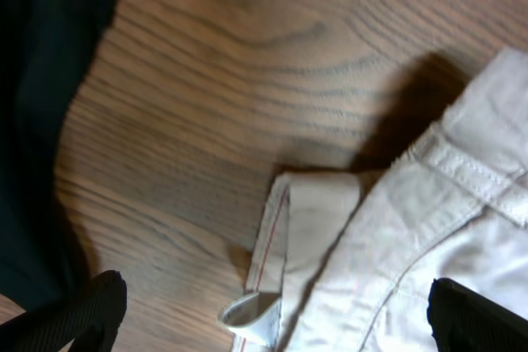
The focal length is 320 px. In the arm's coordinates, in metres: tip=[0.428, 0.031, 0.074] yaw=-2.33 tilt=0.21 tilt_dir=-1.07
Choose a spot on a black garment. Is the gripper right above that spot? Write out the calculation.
Black garment: pixel (31, 37)
Going straight down, the gripper lands at: (269, 201)
Gap right in the image ≈ -0.098 m
Gap up in the image ≈ 0.078 m
Image right, in the arm's axes = (cos(yaw), sin(yaw)) = (cos(-2.33), sin(-2.33)) = (-0.688, -0.725)
Image up, in the arm's axes = (-sin(yaw), cos(yaw)) = (0.725, -0.688)
Move = gap right · image right + gap up · image up = -0.098 · (-0.688, -0.725) + 0.078 · (0.725, -0.688) = (0.124, 0.017) m
Target = tip + move = (0.428, 0.031) + (0.124, 0.017) = (0.552, 0.048) m
Distance to move = √(0.124² + 0.017²) = 0.125 m
Lined up (within 0.02 m)? 0.125 ≥ 0.02, so no
